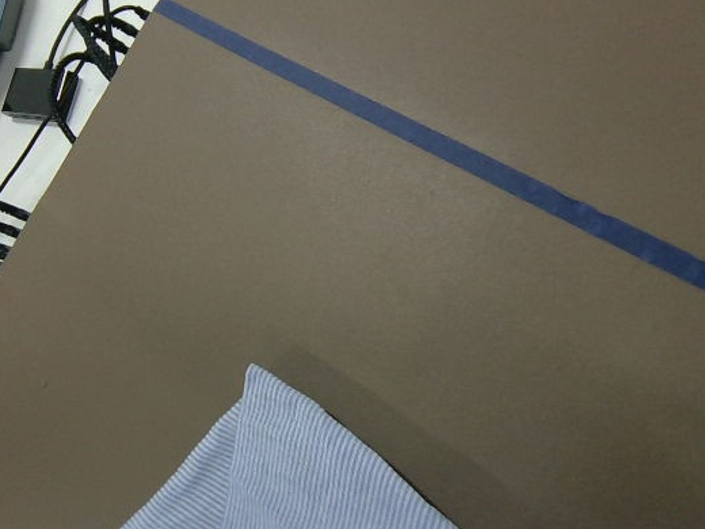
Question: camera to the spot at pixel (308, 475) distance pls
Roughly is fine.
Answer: It's roughly 27 centimeters from the lens.

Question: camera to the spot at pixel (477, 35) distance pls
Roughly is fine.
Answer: It's roughly 29 centimeters from the lens.

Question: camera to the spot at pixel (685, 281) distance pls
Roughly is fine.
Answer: It's roughly 23 centimeters from the lens.

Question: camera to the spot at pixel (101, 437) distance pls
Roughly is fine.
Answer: It's roughly 32 centimeters from the lens.

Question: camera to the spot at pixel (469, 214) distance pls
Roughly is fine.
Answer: It's roughly 27 centimeters from the lens.

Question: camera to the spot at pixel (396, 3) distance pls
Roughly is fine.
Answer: It's roughly 31 centimeters from the lens.

